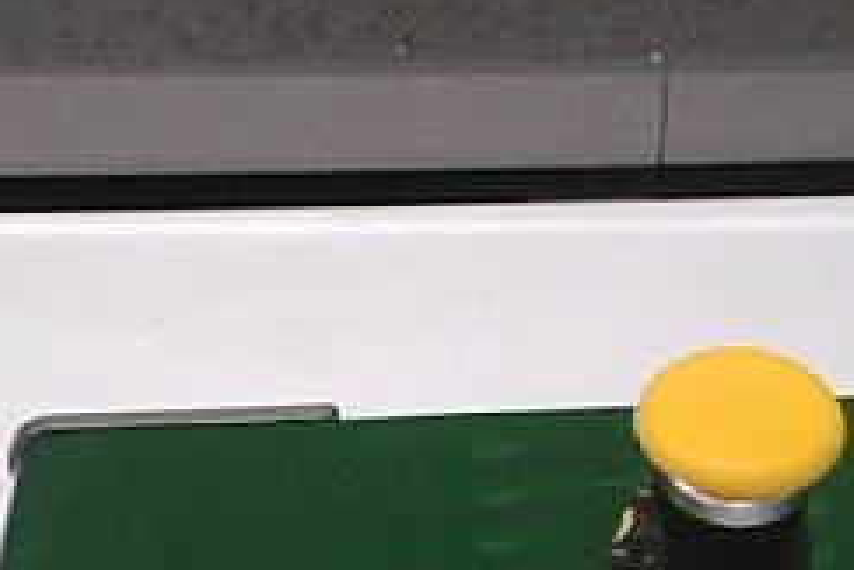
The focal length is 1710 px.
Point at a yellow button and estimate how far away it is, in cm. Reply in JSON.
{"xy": [736, 421], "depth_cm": 30.6}
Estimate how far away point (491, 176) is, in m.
0.606
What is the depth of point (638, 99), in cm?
58.5
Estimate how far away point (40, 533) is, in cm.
39.3
